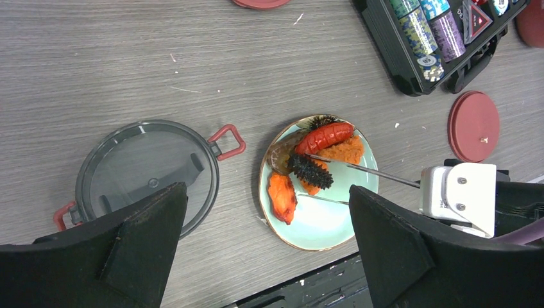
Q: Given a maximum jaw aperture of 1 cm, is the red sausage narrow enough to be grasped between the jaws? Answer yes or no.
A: no
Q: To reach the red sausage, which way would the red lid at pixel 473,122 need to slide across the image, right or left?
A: left
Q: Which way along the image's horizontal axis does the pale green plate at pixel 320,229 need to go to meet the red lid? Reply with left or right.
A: right
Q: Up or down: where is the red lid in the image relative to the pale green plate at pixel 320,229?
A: up
